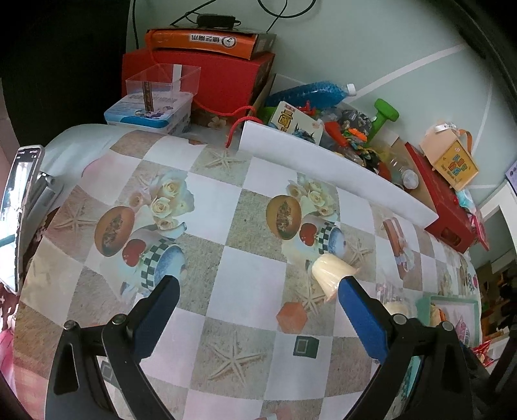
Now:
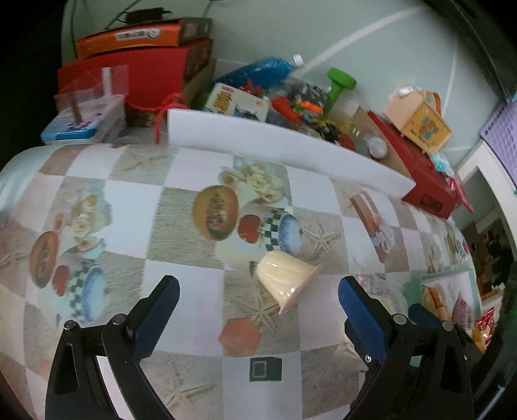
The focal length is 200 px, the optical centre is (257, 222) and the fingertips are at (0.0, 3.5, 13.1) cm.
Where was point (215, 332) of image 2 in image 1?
[275, 311]
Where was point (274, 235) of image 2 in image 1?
[325, 242]
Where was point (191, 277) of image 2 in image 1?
[260, 265]
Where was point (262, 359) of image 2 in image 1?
[305, 338]
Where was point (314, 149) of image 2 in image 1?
[359, 176]
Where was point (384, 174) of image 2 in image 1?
[412, 205]
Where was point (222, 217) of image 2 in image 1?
[288, 222]
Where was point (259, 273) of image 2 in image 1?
[312, 270]
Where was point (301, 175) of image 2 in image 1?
[347, 197]
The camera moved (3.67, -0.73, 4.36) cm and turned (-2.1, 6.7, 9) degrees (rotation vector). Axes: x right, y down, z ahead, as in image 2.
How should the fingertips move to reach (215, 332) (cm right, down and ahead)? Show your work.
Same point in image 1: (275, 311)
Lens distortion: too large to triangulate
Depth by eye ≈ 12.3 cm
Right of the camera ≈ -3.0 cm
Down from the camera ≈ 7.7 cm
Offset = (right, down, depth) - fingertips = (-3.0, 7.7, 12.3) - (0.0, 3.5, 13.1) = (-3.0, 4.2, -0.8) cm
Between the fingers? no
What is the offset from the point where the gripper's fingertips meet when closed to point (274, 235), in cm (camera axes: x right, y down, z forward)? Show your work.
Same point in image 1: (325, 242)
Lens distortion: too large to triangulate
Depth by eye ≈ 17.4 cm
Right of the camera = (x - centre x) × depth / focal length = (274 - 257) × 17.4 / 200 = 1.5 cm
Down from the camera = (y - centre y) × depth / focal length = (235 - 222) × 17.4 / 200 = 1.1 cm
Offset = (right, down, depth) - fingertips = (1.5, 1.1, 17.4) - (0.0, 3.5, 13.1) = (1.5, -2.4, 4.3) cm
Between the fingers? no
